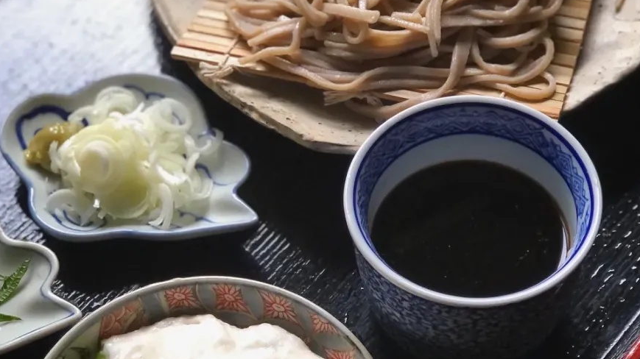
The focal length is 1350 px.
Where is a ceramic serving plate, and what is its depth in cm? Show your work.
Pixel: (145, 88)
Edges: (0, 136), (255, 213)
Span in the image = √((255 − 0)² + (213 − 136)²) = 266 px
Real span ≈ 9.4 cm
Distance from the camera = focal length × real span ÷ span in the image = 1350 × 9.4 ÷ 266 = 47.7 cm
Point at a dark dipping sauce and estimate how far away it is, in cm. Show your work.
Pixel: (470, 229)
Edges: (373, 222), (567, 236)
Span in the image = √((567 − 373)² + (236 − 222)²) = 195 px
Real span ≈ 6.3 cm
Distance from the camera = focal length × real span ÷ span in the image = 1350 × 6.3 ÷ 195 = 43.6 cm
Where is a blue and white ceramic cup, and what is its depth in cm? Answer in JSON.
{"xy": [470, 141], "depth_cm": 44.1}
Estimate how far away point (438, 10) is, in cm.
48.7
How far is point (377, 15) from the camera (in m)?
0.49
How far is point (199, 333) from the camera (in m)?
0.42
